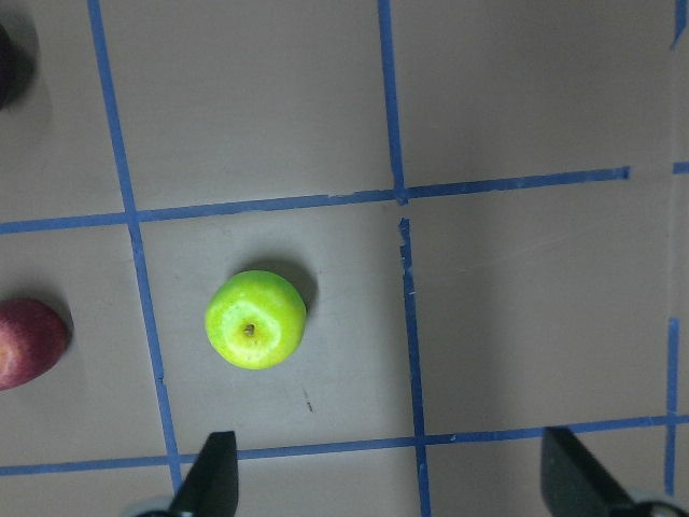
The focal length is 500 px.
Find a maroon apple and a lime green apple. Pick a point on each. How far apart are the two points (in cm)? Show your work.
Maroon apple: at (34, 336), depth ≈ 42.1 cm
Lime green apple: at (256, 311), depth ≈ 39.3 cm
Difference across the image ≈ 19.4 cm
Depth difference = 42.1 - 39.3 = 2.8 cm
Distance = √(difference across the image² + depth difference²) = √(19.4² + 2.8²) = 19.6 cm
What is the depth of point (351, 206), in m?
0.440
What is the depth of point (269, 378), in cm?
47.2
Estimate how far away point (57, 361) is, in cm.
46.8
